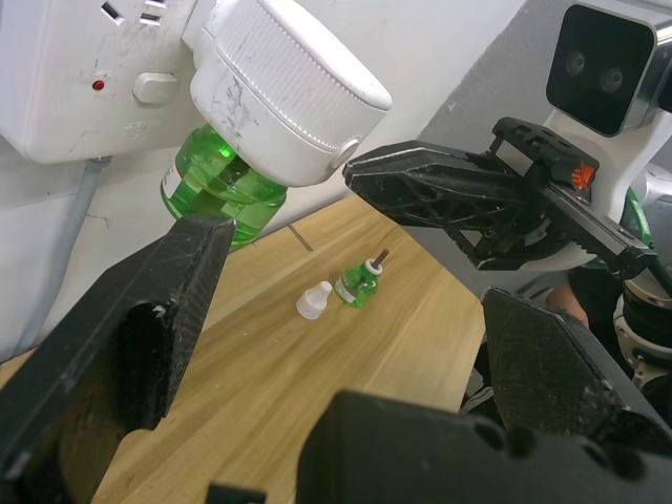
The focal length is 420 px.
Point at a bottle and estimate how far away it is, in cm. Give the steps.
Pixel: (355, 288)
Edges: (356, 266), (377, 287)
Apparent size = sqrt((377 - 356)**2 + (287 - 266)**2) = 30 px
Physical size ~ 3.4 cm
Distance = focal length * physical size / apparent size = 420 * 3.4 / 30 = 47.6 cm
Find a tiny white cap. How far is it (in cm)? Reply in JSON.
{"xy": [311, 303], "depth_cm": 40.1}
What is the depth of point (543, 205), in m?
0.157
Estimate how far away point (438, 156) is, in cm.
14.5
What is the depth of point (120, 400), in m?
0.065
